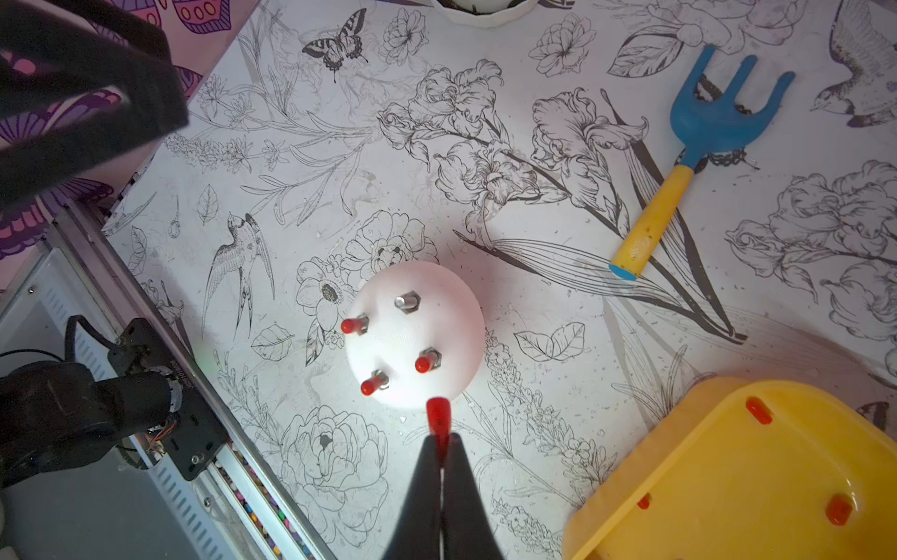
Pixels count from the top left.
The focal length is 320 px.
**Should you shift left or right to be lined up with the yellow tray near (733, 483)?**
Right.

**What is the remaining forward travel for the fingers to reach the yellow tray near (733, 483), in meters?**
Roughly 0.104 m.

